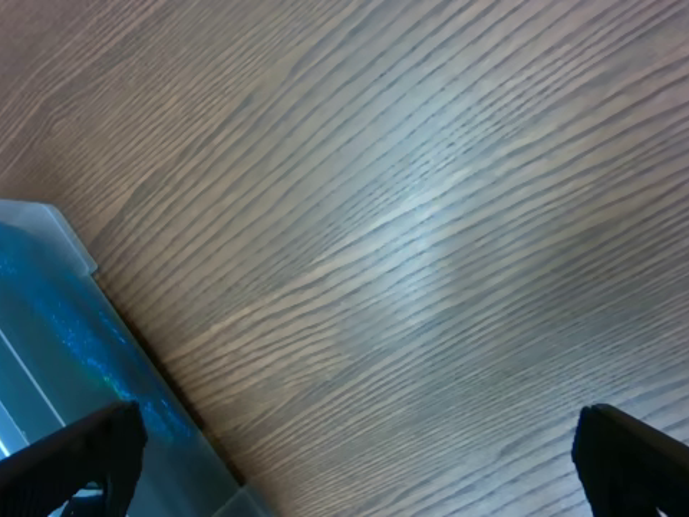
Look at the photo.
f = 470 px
Query: Give me the depth of the wooden table near (x=478, y=216). Give it in centimeters.
Result: 28.1 cm
Query: I need the actual distance from pixel (x=371, y=277) to the wooden table near (x=478, y=216), not the on-screen one. Give it in centimeters.
Result: 7.9 cm
Query: Is it more than 70 cm from the camera to pixel (x=448, y=216)?
Result: Nope
